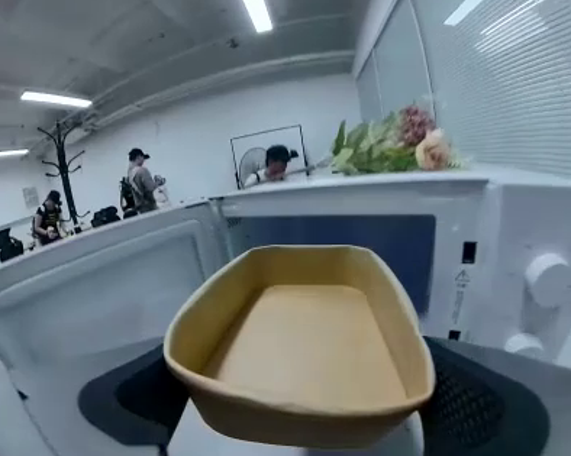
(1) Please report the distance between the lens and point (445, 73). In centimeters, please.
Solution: 106.8
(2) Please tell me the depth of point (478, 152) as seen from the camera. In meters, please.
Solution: 0.973
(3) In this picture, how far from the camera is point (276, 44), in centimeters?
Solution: 312.1
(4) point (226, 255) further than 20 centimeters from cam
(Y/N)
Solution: Y
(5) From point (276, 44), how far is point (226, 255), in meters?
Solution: 4.202
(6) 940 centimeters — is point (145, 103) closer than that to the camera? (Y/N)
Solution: Y
